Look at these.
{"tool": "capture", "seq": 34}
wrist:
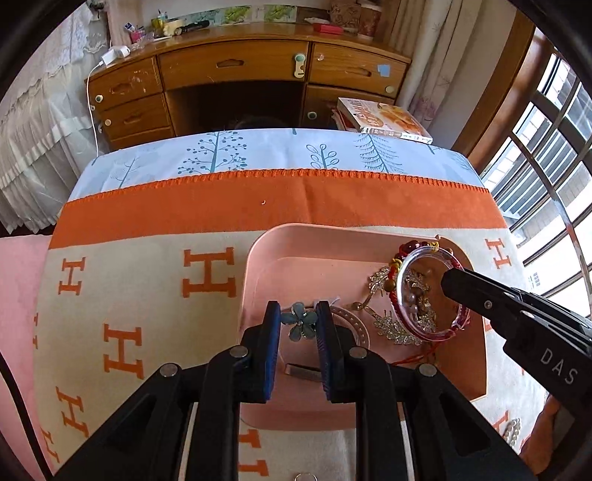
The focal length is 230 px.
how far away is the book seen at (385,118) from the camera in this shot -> approx. 21.0 in
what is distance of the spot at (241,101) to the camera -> approx. 30.8 in
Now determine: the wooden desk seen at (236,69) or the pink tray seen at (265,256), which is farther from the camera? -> the wooden desk
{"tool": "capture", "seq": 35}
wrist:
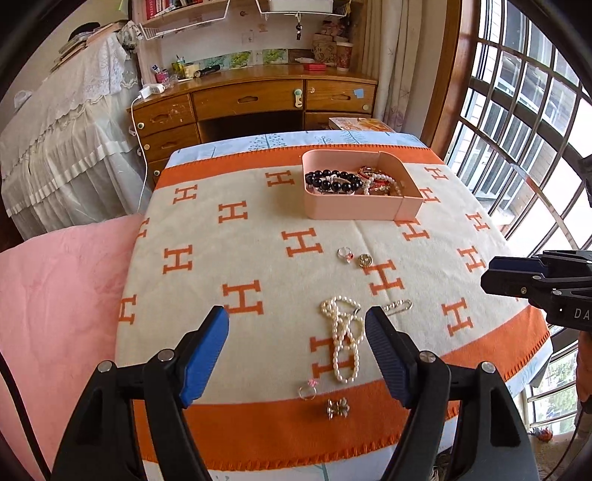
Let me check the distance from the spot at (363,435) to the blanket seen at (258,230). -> approx. 11.3 in
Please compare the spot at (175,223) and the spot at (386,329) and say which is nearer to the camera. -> the spot at (386,329)
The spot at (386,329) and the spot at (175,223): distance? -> approx. 13.5 in
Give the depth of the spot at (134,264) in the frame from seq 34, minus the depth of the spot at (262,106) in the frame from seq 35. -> -28.3 in
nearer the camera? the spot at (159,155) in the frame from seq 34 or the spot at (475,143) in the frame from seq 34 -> the spot at (159,155) in the frame from seq 34
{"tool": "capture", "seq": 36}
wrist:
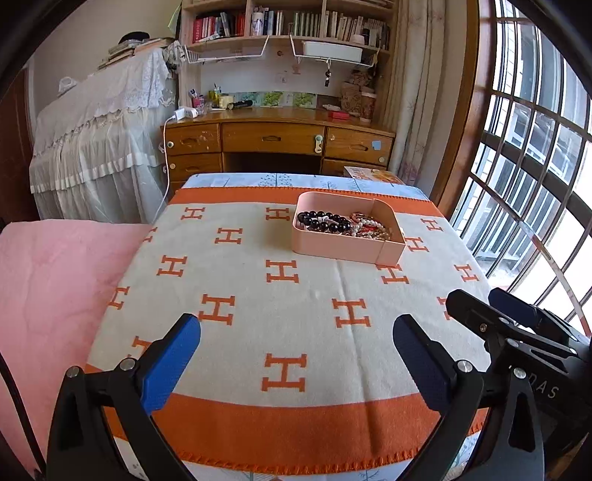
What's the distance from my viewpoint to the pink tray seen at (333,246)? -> approx. 13.5 in
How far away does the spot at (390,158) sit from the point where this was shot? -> approx. 40.6 in
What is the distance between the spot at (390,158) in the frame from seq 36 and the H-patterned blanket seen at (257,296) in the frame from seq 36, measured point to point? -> approx. 40.5 in
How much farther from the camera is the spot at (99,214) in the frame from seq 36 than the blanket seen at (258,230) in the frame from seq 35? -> 29.7 in
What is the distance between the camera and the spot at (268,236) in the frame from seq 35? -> approx. 12.3 in
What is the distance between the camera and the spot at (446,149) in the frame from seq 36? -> approx. 30.4 in
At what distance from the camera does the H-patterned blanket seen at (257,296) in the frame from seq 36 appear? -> approx. 11.6 in
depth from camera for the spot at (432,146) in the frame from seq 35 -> approx. 32.0 in
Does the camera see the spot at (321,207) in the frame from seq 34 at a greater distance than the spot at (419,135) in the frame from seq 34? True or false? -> false
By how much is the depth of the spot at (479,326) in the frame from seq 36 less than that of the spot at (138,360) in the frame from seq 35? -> 4.0 in
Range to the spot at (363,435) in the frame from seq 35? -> approx. 6.1 in
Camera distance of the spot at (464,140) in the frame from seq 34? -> approx. 21.6 in
